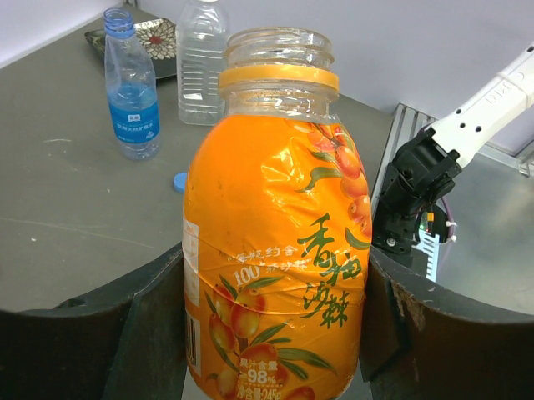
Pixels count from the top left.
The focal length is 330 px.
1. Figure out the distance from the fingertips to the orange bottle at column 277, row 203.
Roughly 6.5 cm.
